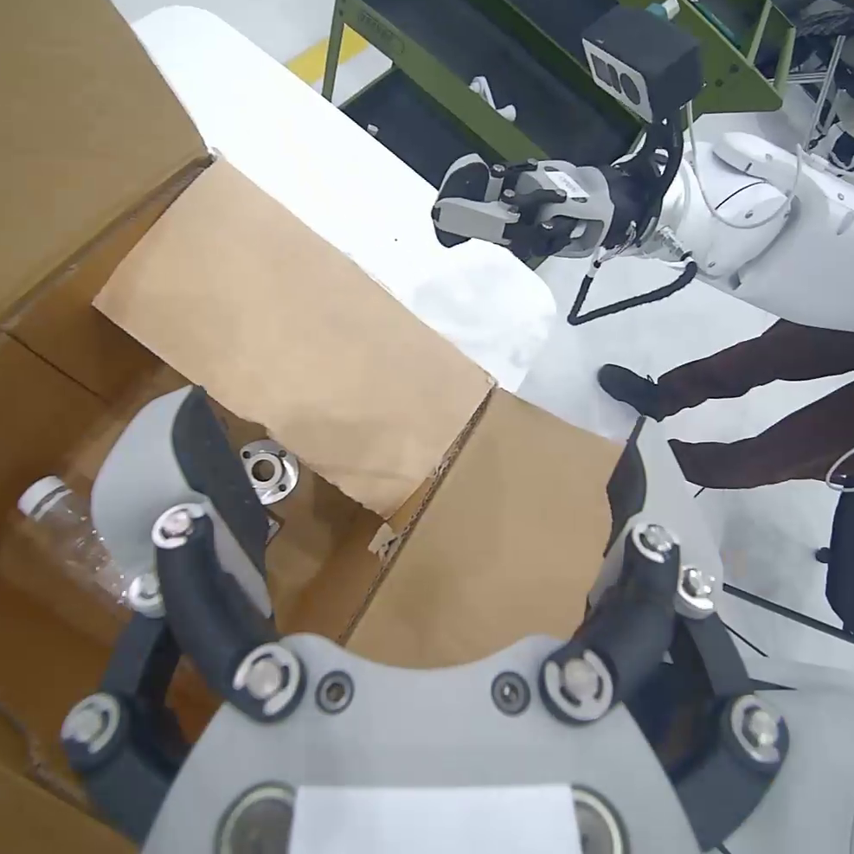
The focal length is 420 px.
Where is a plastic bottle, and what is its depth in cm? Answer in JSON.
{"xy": [63, 519], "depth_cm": 29.0}
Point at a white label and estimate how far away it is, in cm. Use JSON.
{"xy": [574, 192], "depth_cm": 27.4}
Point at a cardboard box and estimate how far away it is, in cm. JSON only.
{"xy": [44, 150], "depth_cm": 19.2}
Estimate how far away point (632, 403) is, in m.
1.290
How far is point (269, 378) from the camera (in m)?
0.250
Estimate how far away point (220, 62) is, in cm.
45.1
